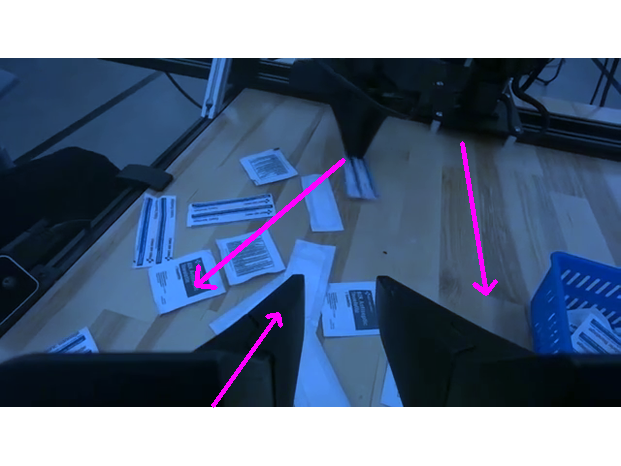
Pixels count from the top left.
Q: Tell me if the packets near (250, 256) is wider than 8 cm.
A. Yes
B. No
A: B.
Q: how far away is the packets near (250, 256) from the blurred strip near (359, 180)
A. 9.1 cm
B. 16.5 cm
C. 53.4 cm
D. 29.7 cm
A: B.
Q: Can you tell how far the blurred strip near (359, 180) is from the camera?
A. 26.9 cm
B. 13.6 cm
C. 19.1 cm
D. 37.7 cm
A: D.
